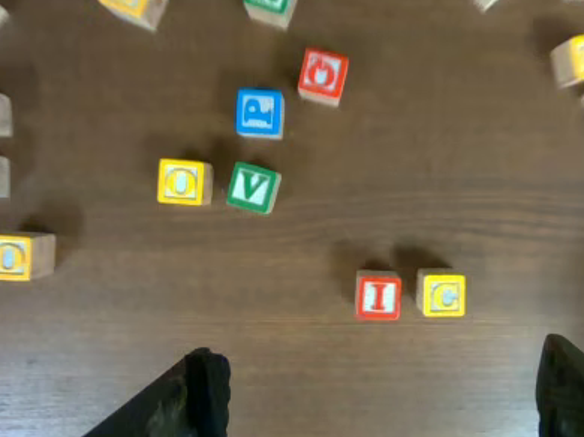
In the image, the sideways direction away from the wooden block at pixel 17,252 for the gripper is right.
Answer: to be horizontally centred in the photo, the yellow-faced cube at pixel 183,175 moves right.
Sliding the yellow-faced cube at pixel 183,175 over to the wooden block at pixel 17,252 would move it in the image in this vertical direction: down.
